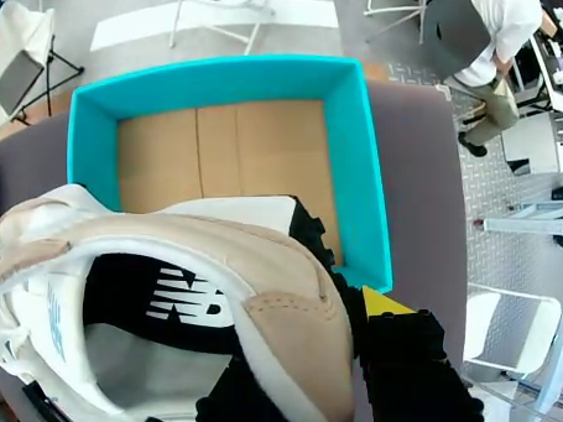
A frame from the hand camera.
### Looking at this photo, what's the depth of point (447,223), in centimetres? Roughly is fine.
47 cm

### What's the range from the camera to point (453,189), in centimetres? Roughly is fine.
48 cm

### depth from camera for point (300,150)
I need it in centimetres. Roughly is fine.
41 cm

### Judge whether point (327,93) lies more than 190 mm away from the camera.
Yes

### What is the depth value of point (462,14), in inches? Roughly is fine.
22 in

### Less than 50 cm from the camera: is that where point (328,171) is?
Yes

